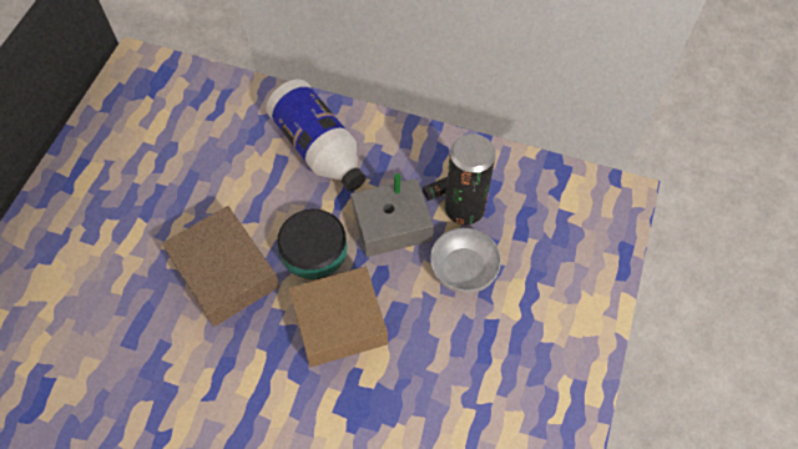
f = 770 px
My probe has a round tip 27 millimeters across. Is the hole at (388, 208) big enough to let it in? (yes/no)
no
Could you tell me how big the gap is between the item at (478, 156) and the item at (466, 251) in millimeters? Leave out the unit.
16
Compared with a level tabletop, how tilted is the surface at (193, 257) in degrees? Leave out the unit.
0
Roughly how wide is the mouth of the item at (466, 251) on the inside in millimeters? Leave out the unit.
83
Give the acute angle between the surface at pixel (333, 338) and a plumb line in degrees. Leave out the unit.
90
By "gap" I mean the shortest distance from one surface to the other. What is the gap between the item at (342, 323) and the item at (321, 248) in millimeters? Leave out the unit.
18
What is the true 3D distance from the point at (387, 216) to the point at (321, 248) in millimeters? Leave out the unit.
91
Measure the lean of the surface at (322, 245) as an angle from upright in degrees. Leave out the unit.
90
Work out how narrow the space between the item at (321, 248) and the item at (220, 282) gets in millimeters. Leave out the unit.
19
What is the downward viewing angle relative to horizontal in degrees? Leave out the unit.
61
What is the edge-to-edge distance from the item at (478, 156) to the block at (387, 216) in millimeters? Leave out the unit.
28
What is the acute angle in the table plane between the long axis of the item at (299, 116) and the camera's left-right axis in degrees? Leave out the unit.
54
